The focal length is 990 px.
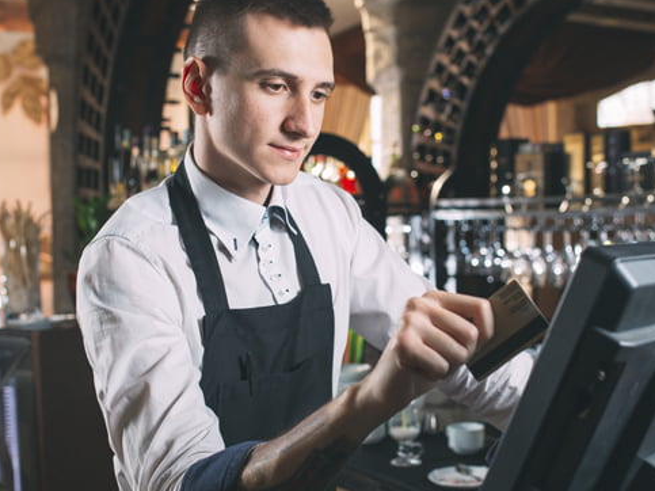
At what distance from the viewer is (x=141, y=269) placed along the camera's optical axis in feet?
4.41

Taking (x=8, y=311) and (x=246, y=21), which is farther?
(x=8, y=311)

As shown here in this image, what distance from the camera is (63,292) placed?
5633 mm

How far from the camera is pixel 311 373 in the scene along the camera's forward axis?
1559 mm

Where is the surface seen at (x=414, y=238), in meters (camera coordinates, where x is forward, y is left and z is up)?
(4.19, -0.37, 0.03)

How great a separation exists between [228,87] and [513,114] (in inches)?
435

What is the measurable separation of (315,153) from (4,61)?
6.65m

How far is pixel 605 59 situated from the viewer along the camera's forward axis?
31.0 feet

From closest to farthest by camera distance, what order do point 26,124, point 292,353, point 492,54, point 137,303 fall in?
point 137,303
point 292,353
point 492,54
point 26,124

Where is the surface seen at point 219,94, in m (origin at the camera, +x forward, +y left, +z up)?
(1.37, 0.15, 0.21)

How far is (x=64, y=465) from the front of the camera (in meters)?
3.13

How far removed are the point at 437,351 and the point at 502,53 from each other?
5.38 meters

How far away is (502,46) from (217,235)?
4.80 m

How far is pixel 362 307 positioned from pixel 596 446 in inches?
39.5

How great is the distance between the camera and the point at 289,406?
4.99 feet

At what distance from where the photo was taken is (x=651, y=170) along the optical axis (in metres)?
3.52

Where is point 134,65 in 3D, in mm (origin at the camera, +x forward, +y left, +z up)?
(5793, 1130, 1054)

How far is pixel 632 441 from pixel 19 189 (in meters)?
8.93

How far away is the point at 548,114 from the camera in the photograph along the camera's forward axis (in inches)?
488

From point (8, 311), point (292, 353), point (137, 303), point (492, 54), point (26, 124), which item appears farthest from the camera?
point (26, 124)

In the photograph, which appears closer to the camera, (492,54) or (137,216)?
(137,216)

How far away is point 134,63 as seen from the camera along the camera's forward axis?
19.0 feet

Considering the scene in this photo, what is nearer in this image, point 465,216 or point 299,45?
point 299,45
